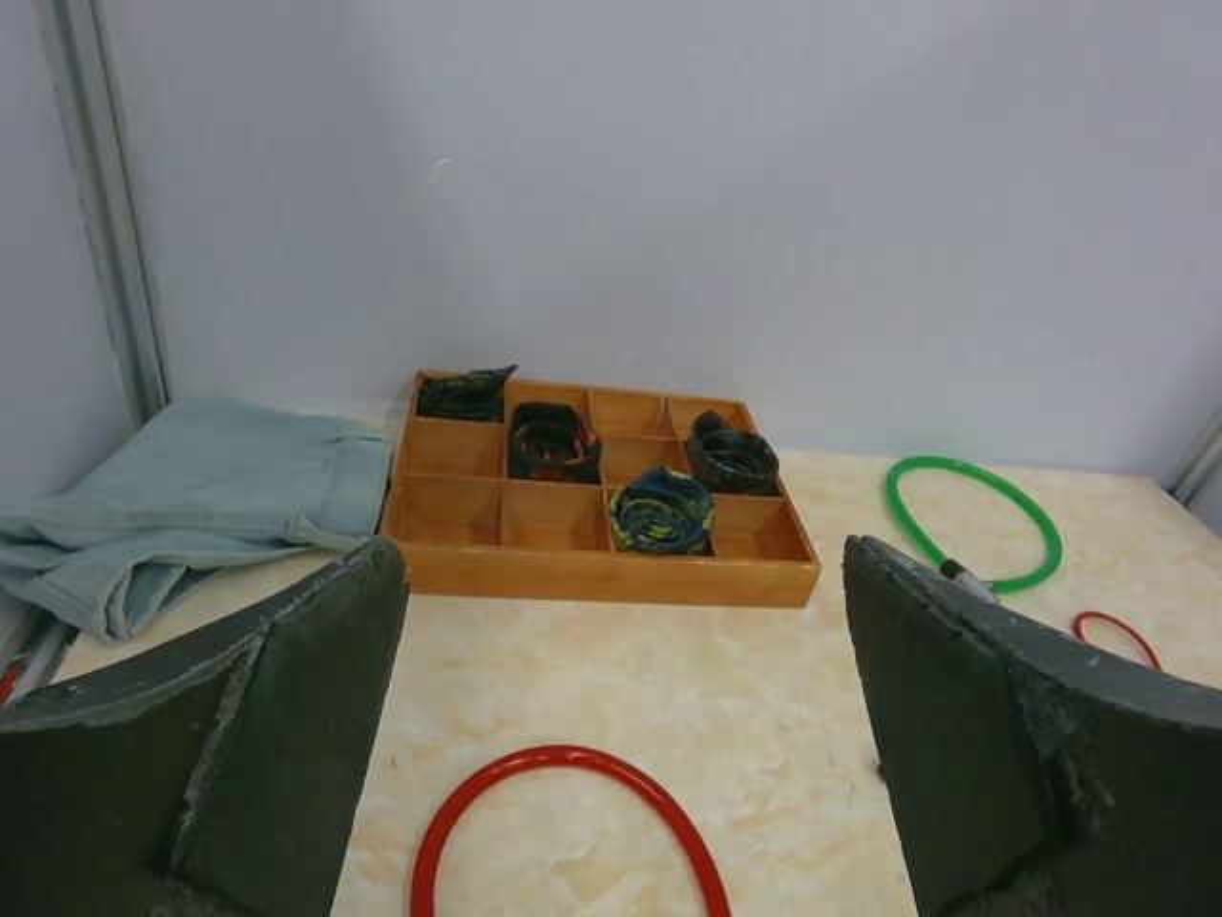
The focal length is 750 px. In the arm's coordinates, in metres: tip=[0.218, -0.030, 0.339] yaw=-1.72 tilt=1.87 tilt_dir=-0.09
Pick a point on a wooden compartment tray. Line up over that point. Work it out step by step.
Wooden compartment tray: at (592, 568)
Going straight down, the gripper lands: below the picture
Error right in the picture ~ 0.019 m
Error up in the picture ~ 0.324 m
Picture right, in the arm's axes = (cos(yaw), sin(yaw)) = (cos(-1.72), sin(-1.72)) = (-0.149, -0.989)
Picture up, in the arm's axes = (-sin(yaw), cos(yaw)) = (0.989, -0.149)
Move = error right * picture right + error up * picture up = 0.019 * (-0.149, -0.989) + 0.324 * (0.989, -0.149) = (0.318, -0.067) m
Target = tip + move = (0.218, -0.030) + (0.318, -0.067) = (0.536, -0.097) m
Distance to move = sqrt(0.318**2 + (-0.067)**2) = 0.325 m
Lined up to begin with (within 0.02 m)? 0.325 >= 0.02, so no
